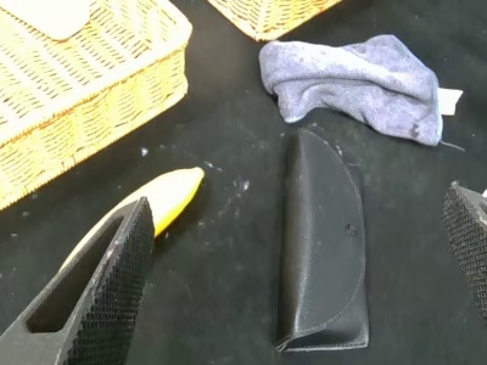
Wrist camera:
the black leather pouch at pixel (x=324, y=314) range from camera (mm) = 267
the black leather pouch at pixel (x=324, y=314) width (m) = 0.06
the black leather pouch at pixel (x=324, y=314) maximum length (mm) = 167
